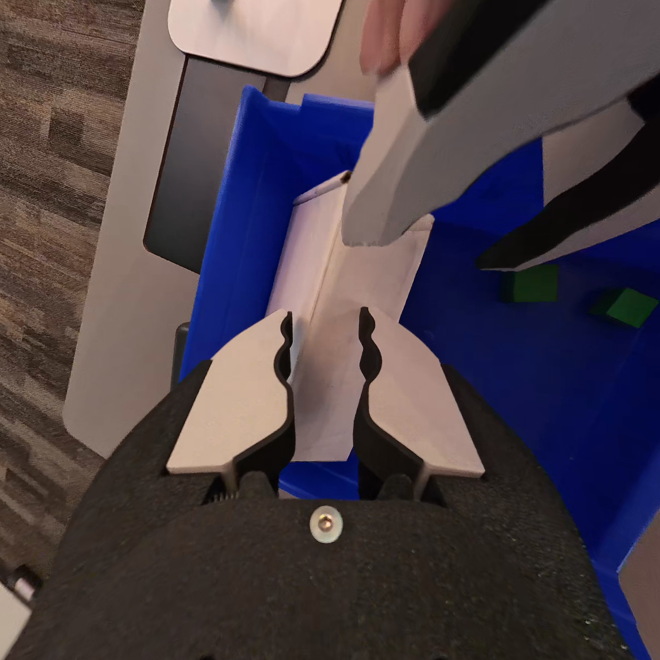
### camera to the green cubes located at [532, 284] longer than camera to the spot at [141, 10]?
1) Yes
2) No
2

### camera to the spot at [139, 228] longer than camera to the spot at [294, 44]?
1) Yes
2) No
1

### camera to the spot at [281, 368] longer than camera to the spot at [214, 0]?
1) No
2) Yes
1

### camera to the spot at [163, 91] longer than camera to the spot at [112, 292]?
1) Yes
2) No
2

### I want to know how far the spot at [139, 228] is from the green cubes located at [532, 284].
1) 14.7 inches
2) 136.4 inches
3) 30.8 inches
4) 64.9 inches
1

### If you measured straight from the spot at [294, 44] to the spot at [163, 91] with a ruler, what would you get?
1) 3.5 inches
2) 5.6 inches
2

